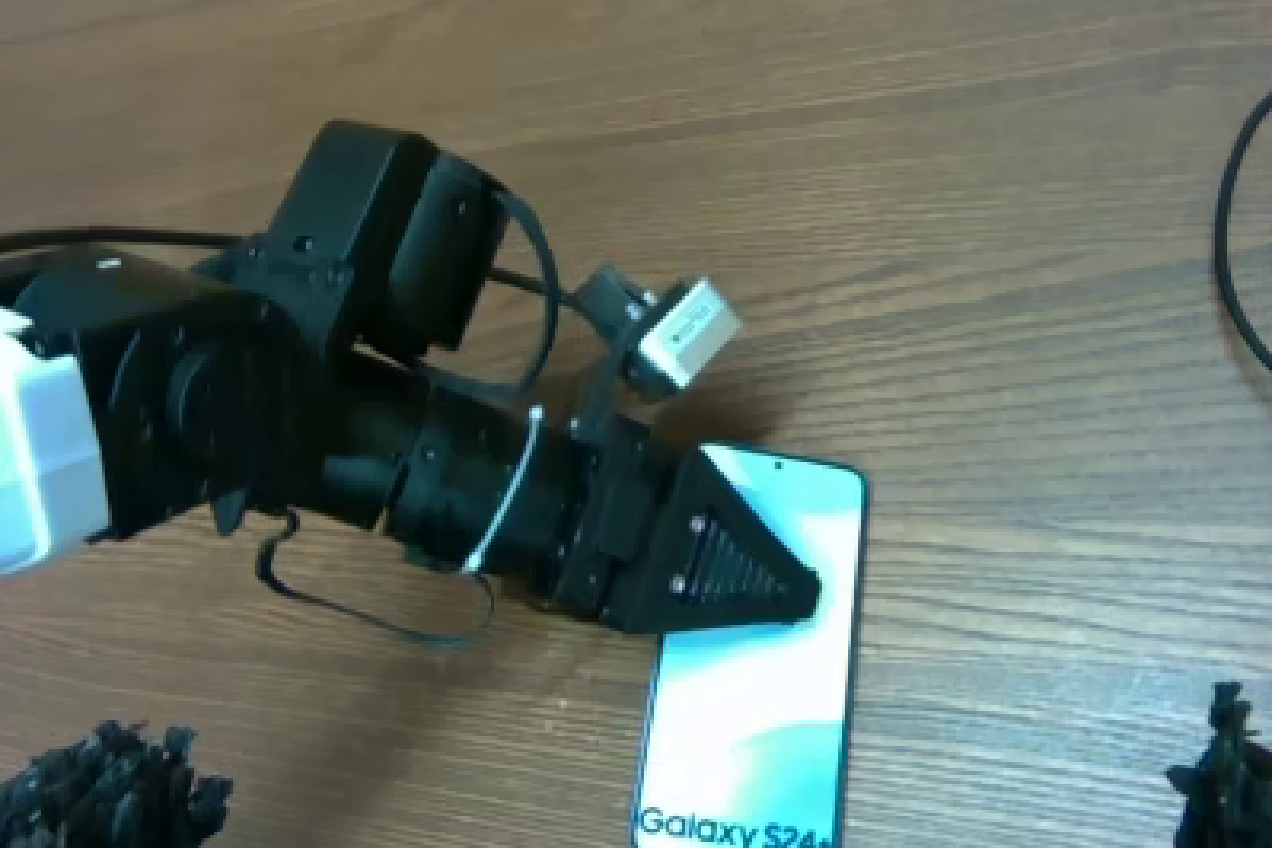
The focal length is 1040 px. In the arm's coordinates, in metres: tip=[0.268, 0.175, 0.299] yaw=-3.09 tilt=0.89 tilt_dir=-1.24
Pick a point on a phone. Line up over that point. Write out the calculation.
Phone: at (747, 718)
Going straight down, the gripper lands at: (975, 844)
Error right in the picture ≈ -0.078 m
Error up in the picture ≈ 0.043 m
Picture right, in the arm's axes = (cos(yaw), sin(yaw)) = (cos(-3.09), sin(-3.09)) = (-0.999, -0.052)
Picture up, in the arm's axes = (-sin(yaw), cos(yaw)) = (0.052, -0.999)
Move = error right · picture right + error up · picture up = -0.078 · (-0.999, -0.052) + 0.043 · (0.052, -0.999) = (0.080, -0.039) m
Target = tip + move = (0.268, 0.175) + (0.080, -0.039) = (0.348, 0.136) m
Distance to move = √(0.080² + (-0.039)²) = 0.089 m
Lined up already (within 0.02 m)? 0.089 ≥ 0.02, so no
